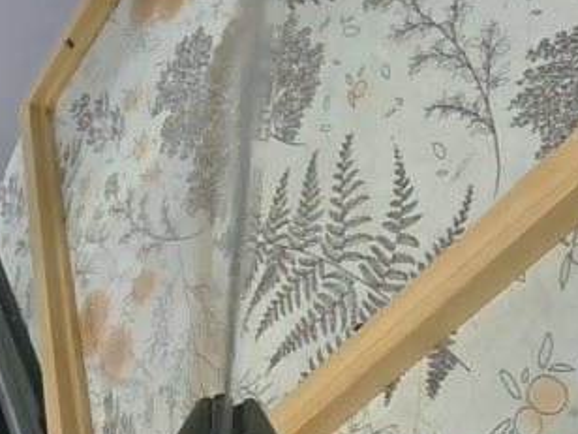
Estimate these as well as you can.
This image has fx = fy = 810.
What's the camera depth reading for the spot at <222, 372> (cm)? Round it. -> 35 centimetres.
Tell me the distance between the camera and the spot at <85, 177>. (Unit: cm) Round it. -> 53 centimetres.
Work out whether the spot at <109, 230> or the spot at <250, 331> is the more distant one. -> The spot at <109, 230>.
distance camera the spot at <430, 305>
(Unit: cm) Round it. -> 25 centimetres.
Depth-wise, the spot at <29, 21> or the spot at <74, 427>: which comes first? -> The spot at <74, 427>.
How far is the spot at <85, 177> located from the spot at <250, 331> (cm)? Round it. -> 23 centimetres.
